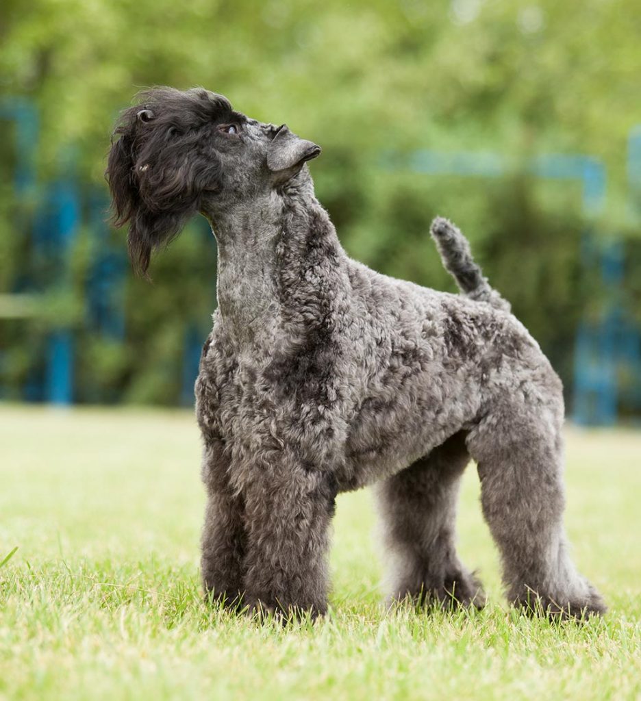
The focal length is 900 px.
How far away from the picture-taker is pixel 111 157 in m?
3.23

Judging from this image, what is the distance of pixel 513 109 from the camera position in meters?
20.2

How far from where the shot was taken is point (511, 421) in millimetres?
3723

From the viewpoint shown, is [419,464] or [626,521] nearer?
[419,464]

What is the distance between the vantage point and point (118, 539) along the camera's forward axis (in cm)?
507

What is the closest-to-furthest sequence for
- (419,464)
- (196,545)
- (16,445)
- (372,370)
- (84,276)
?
(372,370) → (419,464) → (196,545) → (16,445) → (84,276)

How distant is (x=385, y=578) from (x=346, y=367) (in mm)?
1356

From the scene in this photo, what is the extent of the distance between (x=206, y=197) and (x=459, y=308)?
1187mm

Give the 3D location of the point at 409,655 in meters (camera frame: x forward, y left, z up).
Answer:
(2.72, -0.27, -0.93)

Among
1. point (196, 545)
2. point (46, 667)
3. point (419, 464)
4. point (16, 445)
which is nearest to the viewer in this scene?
point (46, 667)

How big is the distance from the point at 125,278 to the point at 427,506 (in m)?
13.6

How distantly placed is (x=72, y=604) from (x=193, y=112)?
1742 millimetres

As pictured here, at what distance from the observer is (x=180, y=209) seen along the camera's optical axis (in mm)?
3188

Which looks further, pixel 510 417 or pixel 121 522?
pixel 121 522

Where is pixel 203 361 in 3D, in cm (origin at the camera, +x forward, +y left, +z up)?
(339, 44, -4)

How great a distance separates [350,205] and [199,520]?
36.8 ft

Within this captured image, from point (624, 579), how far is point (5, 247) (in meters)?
13.9

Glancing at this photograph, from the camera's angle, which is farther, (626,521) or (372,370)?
(626,521)

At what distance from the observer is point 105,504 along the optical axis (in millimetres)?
6637

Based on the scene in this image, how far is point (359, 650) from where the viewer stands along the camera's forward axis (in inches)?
109

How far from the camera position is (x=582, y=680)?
8.65 ft

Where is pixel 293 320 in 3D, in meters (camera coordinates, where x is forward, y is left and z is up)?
(3.25, 0.10, 0.11)

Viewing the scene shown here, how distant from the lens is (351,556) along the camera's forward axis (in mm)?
5328
